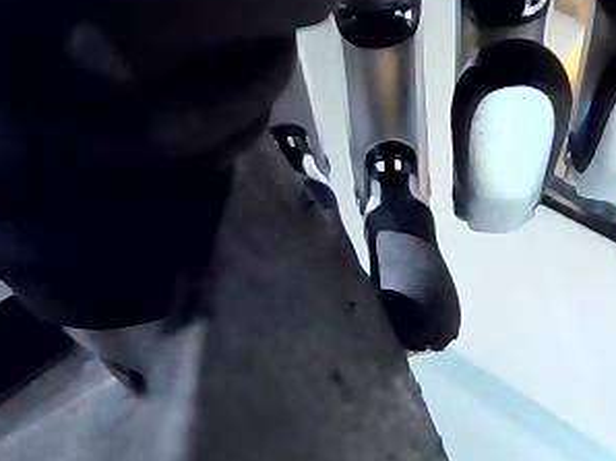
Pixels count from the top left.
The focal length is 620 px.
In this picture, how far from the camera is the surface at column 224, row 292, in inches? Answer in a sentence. The range from the camera to the surface at column 224, row 292 is 2.6 inches.
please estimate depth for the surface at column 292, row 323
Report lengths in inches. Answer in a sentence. The depth of the surface at column 292, row 323 is 2.8 inches.
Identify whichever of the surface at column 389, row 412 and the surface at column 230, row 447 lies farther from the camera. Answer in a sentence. Of the pair the surface at column 389, row 412 and the surface at column 230, row 447, the one farther out is the surface at column 389, row 412.
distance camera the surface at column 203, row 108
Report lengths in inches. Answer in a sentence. The distance from the camera to the surface at column 203, row 108 is 2.3 inches.
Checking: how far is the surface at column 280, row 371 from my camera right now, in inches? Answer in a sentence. The distance from the camera to the surface at column 280, row 371 comes out to 2.6 inches.
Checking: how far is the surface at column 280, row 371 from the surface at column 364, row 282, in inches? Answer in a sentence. The distance separating the surface at column 280, row 371 and the surface at column 364, row 282 is roughly 1.3 inches.
